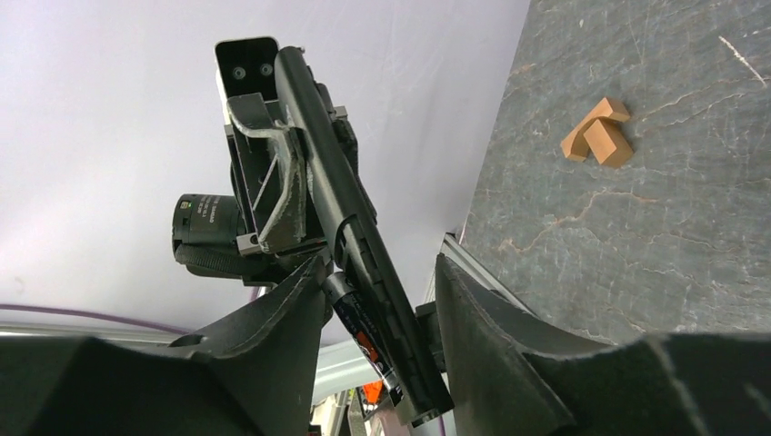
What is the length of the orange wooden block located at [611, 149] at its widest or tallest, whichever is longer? 2.2 in.
